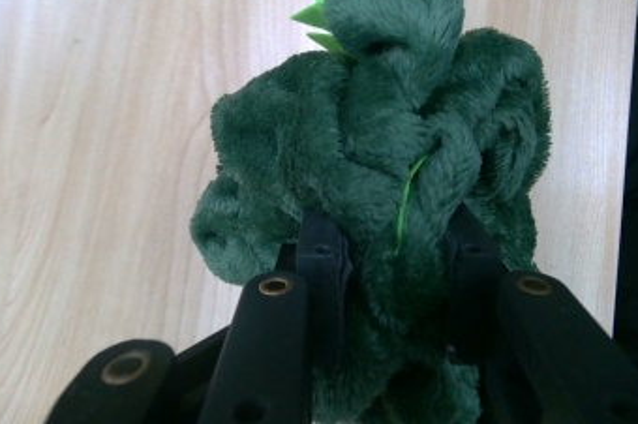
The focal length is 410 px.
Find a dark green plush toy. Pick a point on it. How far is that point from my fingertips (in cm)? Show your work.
Where the fingertips would meet: pixel (372, 226), depth ≈ 11.4 cm
Dark green plush toy: pixel (383, 132), depth ≈ 7.6 cm
Ahead = object depth - fingertip depth = 7.6 - 11.4 = -3.8 cm
Right of the fingertips ≈ -0.1 cm
Down from the fingertips ≈ -2.0 cm
Total distance = √(ahead² + right² + down²) = √((-3.8)² + (-0.1)² + (-2.0)²) = 4.3 cm
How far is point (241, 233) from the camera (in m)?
0.109
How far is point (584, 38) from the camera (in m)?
0.239
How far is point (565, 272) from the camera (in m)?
0.231
